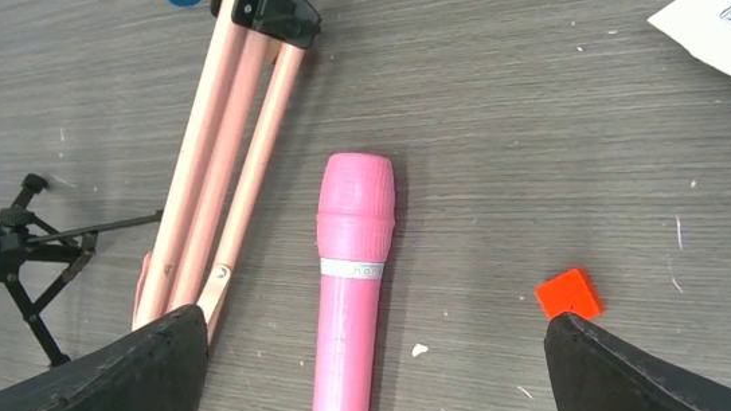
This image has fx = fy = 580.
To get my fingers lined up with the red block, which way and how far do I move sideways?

right: 92mm

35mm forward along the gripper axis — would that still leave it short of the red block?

yes

